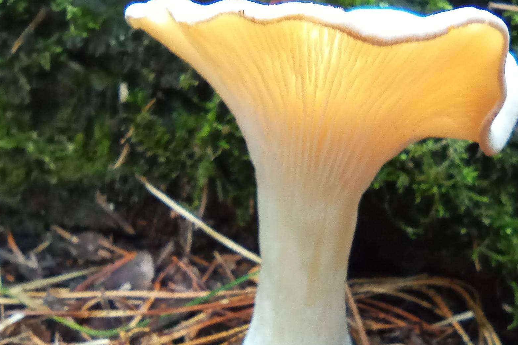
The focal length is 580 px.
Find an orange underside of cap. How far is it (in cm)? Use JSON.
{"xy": [341, 89], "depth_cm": 7.8}
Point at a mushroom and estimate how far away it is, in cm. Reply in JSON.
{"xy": [328, 159], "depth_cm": 8.7}
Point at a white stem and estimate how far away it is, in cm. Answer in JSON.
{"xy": [299, 314], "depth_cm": 9.8}
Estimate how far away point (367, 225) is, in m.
0.131
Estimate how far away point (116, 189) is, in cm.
13.3
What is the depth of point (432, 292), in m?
0.133
